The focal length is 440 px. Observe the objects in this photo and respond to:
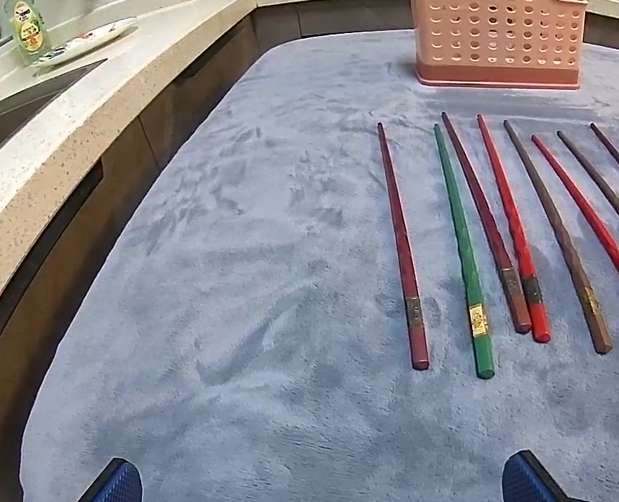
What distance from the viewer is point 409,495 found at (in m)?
0.150

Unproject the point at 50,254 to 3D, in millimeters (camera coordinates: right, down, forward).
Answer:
(-207, -5, 313)

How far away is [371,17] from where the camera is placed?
804mm

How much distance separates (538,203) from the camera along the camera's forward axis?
0.876ft

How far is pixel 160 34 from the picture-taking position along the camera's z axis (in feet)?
1.860

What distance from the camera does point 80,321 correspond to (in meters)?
0.257

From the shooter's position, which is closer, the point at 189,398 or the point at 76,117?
the point at 189,398

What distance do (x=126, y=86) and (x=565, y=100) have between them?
0.437 metres

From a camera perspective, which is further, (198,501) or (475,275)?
(475,275)

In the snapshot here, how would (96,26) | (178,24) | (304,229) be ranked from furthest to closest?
(96,26) > (178,24) > (304,229)

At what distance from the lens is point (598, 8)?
66.6 cm

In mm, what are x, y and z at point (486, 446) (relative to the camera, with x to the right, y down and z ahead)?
(73, 78, 158)

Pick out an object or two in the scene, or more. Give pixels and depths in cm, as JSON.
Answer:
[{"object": "green soap bottle", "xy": [27, 23], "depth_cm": 72.7}, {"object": "grey-blue cloth", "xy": [281, 364], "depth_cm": 20.7}, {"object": "pink perforated utensil holder", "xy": [494, 19], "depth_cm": 37.3}]

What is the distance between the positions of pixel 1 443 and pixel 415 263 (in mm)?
302

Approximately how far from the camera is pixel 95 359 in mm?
230

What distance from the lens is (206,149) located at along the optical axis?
39.2 centimetres

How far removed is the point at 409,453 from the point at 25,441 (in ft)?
0.692

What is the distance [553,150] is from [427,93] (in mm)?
149
